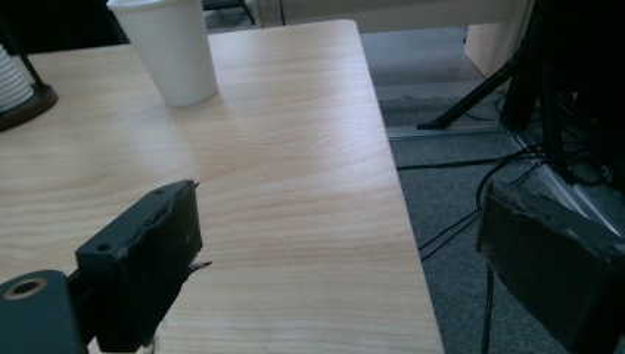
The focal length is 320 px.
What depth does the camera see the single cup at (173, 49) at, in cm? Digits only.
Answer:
26.5
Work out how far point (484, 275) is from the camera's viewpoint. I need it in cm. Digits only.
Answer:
85.2
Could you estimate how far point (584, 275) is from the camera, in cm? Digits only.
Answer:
6.1
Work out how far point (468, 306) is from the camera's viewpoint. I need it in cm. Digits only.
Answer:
79.7
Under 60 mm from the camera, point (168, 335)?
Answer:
No
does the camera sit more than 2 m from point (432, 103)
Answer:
No
